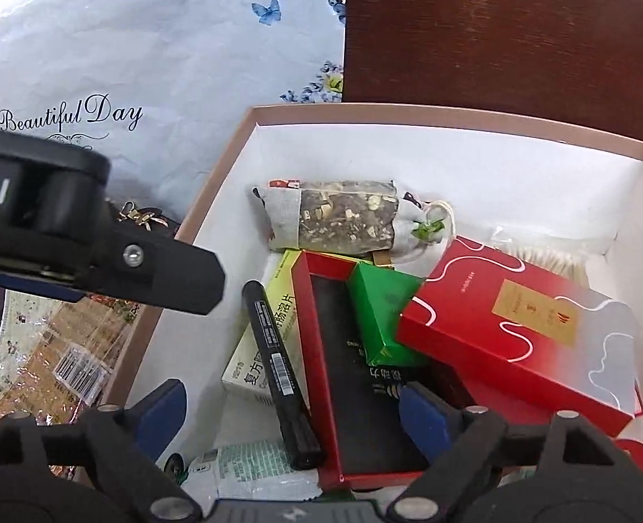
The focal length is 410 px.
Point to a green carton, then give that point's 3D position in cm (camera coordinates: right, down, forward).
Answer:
(378, 315), at (3.2, 3.0, 22.8)

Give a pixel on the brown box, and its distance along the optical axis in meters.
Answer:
[460,113], 0.251 meters

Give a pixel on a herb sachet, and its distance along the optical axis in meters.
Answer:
(340, 215), 0.274 meters

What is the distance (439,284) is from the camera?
0.227 m

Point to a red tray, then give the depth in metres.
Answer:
(350, 370), 0.210 metres

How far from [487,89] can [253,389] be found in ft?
0.798

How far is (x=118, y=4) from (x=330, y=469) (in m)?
0.309

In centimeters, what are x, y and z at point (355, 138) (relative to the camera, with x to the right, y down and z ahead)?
(2.4, -8.5, 27.7)

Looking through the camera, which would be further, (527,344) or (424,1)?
(424,1)

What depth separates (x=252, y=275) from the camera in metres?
0.284

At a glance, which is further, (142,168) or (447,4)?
(142,168)

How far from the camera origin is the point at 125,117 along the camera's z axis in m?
0.290

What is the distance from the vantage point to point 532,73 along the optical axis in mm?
228

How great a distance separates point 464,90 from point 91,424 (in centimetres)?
27.0

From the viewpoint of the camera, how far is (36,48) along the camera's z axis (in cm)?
24.1

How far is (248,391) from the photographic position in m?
0.238

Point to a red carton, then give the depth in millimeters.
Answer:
(517, 326), 200 millimeters

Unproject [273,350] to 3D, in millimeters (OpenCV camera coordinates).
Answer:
(-25, 48, 217)

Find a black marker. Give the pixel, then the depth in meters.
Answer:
(276, 359), 0.210 meters

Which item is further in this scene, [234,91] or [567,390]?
[234,91]

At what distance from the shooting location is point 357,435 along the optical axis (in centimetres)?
17.9

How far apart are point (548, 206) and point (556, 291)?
9.1 cm

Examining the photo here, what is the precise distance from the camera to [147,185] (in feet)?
1.108
